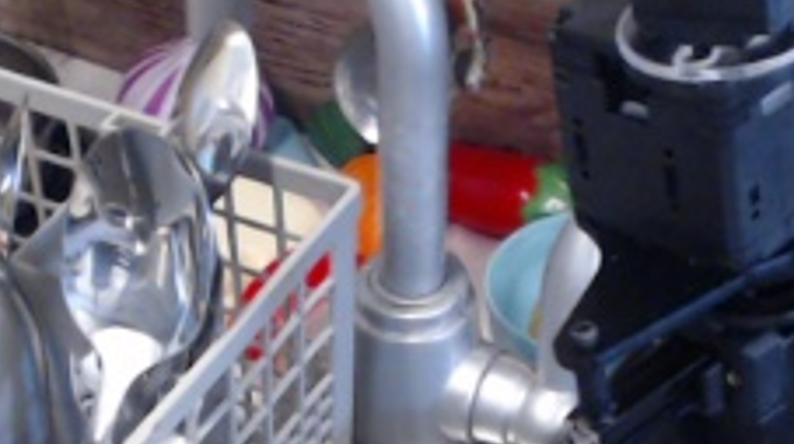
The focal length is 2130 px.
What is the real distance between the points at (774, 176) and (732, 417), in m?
0.050
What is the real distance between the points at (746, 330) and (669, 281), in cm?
2.0
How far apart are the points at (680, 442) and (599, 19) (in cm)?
9.4
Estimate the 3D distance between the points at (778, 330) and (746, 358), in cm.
2.3
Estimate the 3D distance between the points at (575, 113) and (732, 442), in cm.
7.7
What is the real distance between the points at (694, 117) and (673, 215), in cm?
2.5
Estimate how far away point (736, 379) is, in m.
0.419
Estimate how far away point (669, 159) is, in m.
0.407
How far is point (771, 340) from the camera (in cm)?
42.0
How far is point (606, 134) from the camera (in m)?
0.417
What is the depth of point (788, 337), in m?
0.441
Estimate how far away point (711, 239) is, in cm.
41.0
